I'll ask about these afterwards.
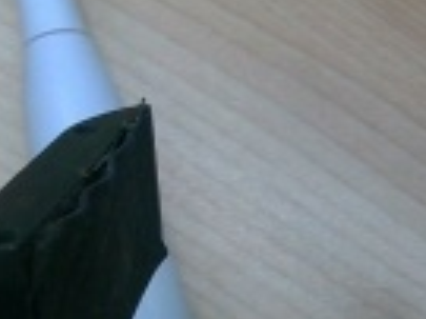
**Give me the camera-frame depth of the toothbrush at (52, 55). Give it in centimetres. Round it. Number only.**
17

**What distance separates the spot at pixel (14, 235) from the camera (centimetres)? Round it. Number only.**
7

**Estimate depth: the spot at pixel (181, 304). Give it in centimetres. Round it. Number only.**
16

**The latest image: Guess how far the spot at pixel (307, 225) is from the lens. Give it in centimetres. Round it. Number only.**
17

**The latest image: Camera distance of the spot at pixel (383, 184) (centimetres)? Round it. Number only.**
18

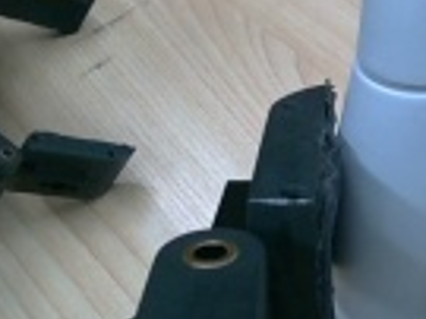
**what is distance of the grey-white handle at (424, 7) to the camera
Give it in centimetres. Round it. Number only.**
7

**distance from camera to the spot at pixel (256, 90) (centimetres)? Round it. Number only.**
28

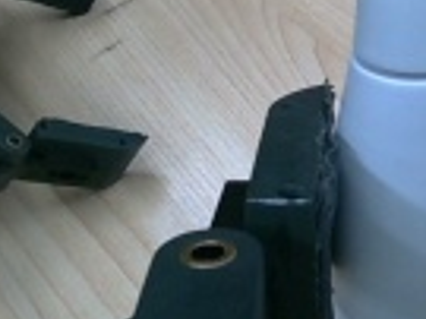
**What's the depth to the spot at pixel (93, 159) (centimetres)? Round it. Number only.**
24

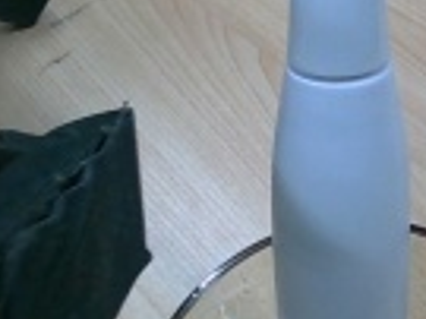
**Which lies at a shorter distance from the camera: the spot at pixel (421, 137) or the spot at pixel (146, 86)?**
spot at pixel (421, 137)

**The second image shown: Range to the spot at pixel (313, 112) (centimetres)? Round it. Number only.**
9

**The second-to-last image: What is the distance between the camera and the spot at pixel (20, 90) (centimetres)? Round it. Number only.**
30

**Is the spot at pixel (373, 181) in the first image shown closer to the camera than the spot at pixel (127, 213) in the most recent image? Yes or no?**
no

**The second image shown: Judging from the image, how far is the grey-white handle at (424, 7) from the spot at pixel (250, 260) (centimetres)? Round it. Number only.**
3

